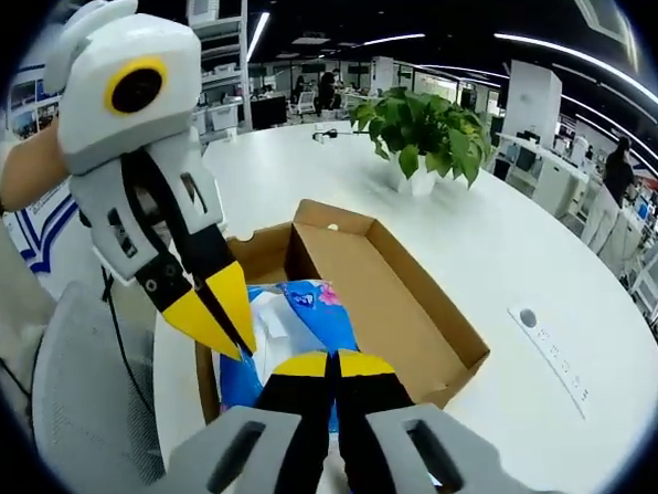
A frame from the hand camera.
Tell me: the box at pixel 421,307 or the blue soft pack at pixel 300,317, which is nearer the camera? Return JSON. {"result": "blue soft pack"}
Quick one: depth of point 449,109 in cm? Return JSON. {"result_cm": 41.9}
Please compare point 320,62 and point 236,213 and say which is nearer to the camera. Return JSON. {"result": "point 236,213"}
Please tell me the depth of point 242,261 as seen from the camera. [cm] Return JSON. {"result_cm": 34.7}
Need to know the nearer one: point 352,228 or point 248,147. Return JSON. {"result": "point 352,228"}
